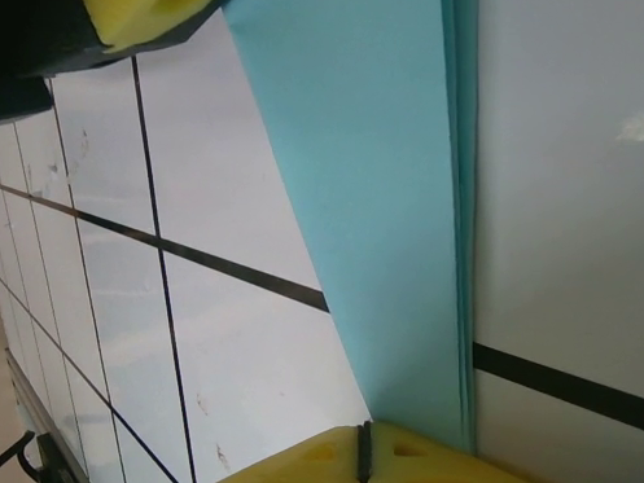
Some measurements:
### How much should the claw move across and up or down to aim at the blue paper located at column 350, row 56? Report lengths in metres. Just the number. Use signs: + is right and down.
(-0.003, -0.066)

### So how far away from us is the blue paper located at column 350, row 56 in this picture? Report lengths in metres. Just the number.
0.079

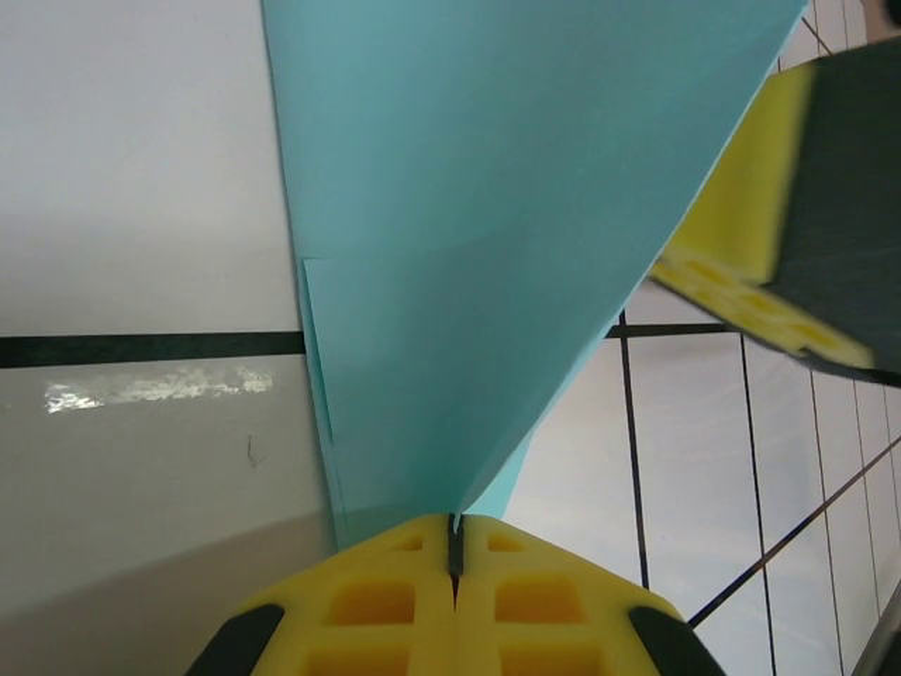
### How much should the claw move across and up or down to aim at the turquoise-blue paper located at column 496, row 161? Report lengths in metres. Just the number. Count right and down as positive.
(0.009, -0.054)

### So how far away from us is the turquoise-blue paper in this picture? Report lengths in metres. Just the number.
0.119

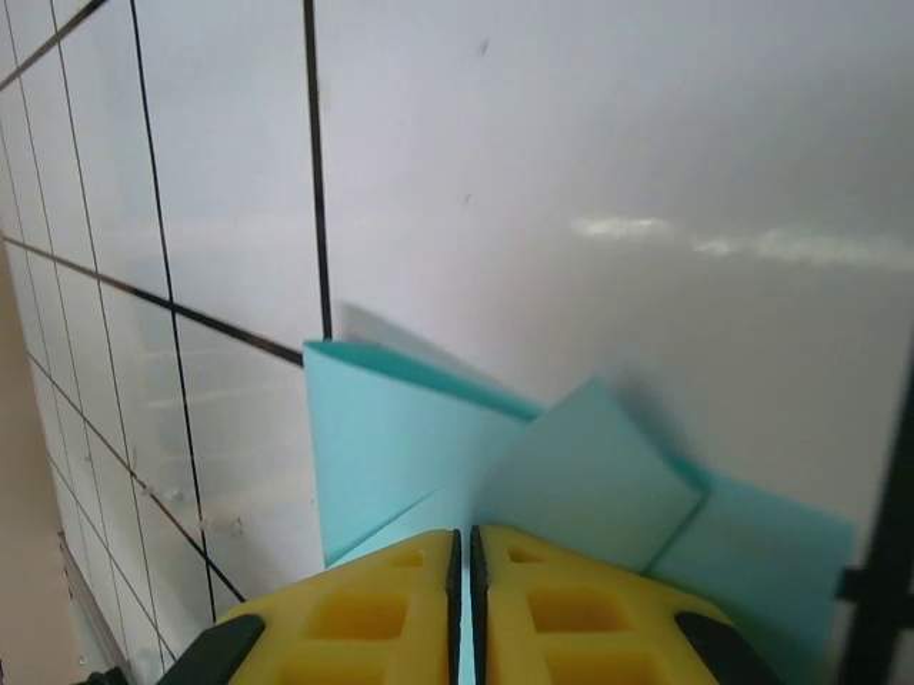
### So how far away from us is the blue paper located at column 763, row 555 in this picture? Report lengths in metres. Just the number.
0.063

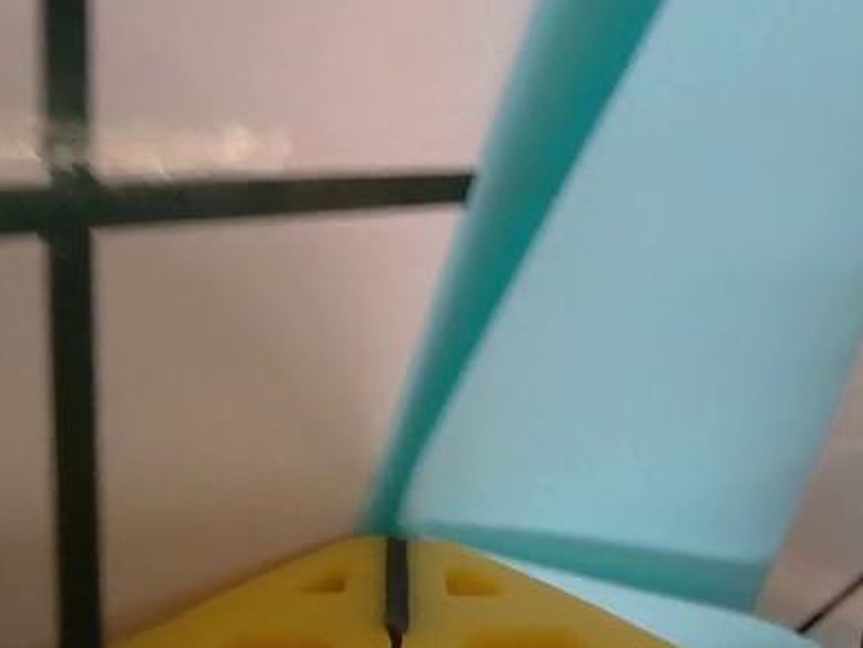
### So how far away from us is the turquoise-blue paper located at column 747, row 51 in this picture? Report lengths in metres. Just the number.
0.124

